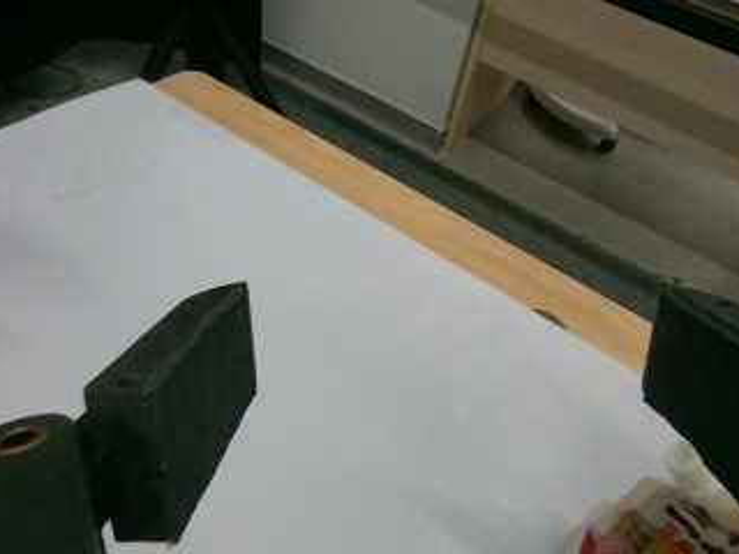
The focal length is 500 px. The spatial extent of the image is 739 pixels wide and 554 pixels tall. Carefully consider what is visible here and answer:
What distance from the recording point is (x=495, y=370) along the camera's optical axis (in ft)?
1.33

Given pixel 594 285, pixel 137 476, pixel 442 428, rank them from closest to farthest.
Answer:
pixel 137 476
pixel 442 428
pixel 594 285

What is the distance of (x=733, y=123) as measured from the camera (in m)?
1.14

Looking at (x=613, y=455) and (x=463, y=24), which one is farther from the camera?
(x=463, y=24)

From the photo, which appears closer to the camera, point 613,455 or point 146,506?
point 146,506

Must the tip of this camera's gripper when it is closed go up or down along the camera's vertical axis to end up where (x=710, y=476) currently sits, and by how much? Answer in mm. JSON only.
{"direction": "down", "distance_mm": 77}

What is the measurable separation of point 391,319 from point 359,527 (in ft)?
0.54

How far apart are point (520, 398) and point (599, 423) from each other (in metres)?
0.07

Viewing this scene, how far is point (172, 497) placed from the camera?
0.07 metres

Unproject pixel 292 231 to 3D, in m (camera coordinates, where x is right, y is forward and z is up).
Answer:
(-0.072, 0.479, 0.042)

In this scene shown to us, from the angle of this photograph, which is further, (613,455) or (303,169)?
(303,169)

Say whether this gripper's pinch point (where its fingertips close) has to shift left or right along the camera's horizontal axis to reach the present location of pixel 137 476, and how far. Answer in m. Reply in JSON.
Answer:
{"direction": "left", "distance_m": 0.047}

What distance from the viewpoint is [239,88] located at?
174.0 centimetres

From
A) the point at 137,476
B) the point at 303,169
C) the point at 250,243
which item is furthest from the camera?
the point at 303,169

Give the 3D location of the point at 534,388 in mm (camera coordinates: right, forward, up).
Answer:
(135, 399, -91)

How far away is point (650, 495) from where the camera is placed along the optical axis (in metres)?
0.26

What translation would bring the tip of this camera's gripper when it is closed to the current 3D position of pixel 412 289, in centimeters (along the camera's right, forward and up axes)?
(2.2, 34.0, -0.5)

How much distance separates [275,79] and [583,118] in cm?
109.9

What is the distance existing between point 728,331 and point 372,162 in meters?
1.54

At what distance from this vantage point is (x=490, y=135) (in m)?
1.76

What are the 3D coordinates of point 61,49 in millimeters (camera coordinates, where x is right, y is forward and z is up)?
(-836, 1420, 620)

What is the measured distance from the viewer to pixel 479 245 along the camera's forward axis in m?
0.53

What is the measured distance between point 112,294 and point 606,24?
1.26 meters

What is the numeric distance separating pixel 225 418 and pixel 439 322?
1.173 feet

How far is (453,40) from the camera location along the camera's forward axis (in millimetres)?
1400

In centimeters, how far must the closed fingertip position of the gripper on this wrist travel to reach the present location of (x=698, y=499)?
19.7

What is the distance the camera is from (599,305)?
494mm
